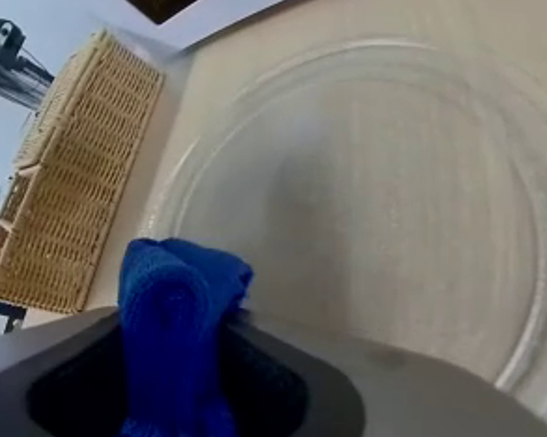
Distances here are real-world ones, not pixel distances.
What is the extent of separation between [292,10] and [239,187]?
0.560 feet

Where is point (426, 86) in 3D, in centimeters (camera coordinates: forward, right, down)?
(14.5, 8.6, -6.5)

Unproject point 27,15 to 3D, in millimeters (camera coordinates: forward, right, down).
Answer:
(897, -1269, -1117)

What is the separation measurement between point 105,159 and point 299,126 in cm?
19.3

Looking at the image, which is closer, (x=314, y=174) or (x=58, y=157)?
(x=314, y=174)

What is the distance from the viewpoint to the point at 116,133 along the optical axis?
250 millimetres

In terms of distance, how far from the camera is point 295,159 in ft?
0.563

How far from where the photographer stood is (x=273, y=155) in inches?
7.11

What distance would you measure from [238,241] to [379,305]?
0.278 ft

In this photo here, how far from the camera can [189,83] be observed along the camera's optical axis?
267 millimetres

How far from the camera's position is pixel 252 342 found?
8.5cm

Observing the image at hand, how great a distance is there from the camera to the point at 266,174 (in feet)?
0.588

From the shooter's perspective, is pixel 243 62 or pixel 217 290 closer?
pixel 217 290

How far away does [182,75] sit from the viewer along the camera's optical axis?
0.283 metres

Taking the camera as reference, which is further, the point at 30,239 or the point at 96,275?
the point at 96,275

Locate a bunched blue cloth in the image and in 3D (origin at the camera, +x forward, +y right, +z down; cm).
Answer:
(172,346), at (9.0, -3.2, 4.5)

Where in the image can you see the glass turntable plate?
(392,208)

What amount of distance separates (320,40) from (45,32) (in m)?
1.801

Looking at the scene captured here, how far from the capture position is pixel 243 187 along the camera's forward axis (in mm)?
185
